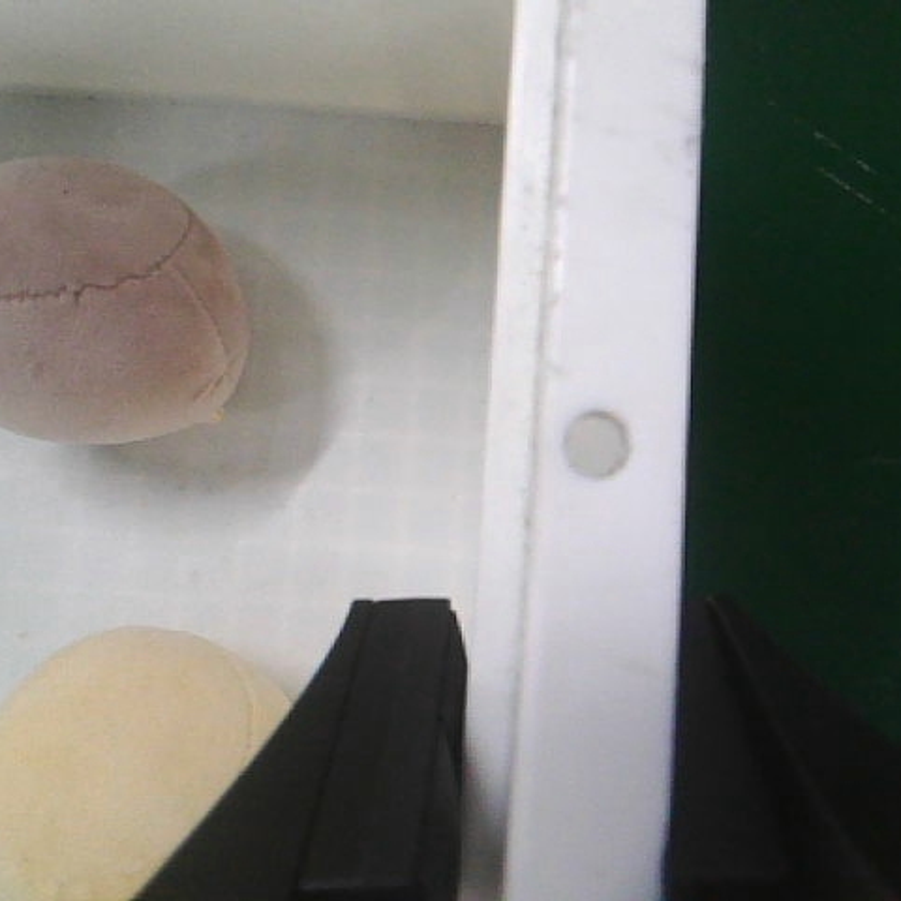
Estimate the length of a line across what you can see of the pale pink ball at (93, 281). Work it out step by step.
Real span ≈ 7.5 cm
Edge pixels: (93, 162), (93, 443)
Span in pixels = 443 - 162 = 281 px
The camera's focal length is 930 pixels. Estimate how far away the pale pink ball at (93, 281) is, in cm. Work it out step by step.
Distance = focal length × real span / span in pixels = 930 × 7.5 / 281 = 24.8 cm
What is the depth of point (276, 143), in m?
0.32
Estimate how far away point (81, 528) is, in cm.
29.8
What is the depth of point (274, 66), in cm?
28.8
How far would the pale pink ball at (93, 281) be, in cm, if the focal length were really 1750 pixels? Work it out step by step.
Distance = focal length × real span / span in pixels = 1750 × 7.5 / 281 = 46.7 cm
